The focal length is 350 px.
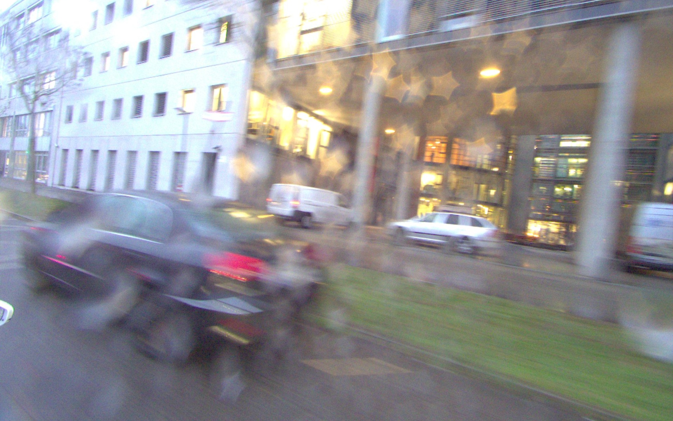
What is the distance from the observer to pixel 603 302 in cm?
656

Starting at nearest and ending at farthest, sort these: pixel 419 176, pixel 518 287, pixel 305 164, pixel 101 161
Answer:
1. pixel 518 287
2. pixel 305 164
3. pixel 101 161
4. pixel 419 176

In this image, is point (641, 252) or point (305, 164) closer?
point (641, 252)

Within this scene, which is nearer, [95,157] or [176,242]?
[176,242]

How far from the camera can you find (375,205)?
32.6 metres

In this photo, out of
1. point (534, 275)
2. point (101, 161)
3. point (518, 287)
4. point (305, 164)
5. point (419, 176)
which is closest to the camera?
point (518, 287)

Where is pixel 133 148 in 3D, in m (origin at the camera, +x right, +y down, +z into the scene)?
(-13.38, -4.46, 22.62)

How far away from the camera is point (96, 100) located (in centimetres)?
2591

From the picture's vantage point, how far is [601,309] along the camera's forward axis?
5909 mm

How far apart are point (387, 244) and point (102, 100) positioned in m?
24.6

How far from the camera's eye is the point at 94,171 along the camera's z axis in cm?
2599

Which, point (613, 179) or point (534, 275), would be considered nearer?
point (534, 275)

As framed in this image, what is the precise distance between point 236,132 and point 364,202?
761 cm

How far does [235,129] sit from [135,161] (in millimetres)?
10184

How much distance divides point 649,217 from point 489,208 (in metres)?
28.5

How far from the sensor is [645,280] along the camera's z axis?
36.3ft

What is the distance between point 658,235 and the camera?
464 inches

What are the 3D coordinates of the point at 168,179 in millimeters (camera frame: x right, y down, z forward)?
(-9904, -2260, 20238)

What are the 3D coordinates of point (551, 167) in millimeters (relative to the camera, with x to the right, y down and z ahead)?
(24220, -5732, 39295)

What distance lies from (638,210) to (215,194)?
18.0 metres

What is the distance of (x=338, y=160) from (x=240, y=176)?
9797 mm

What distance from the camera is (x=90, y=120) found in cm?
2624

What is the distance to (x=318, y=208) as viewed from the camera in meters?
16.4
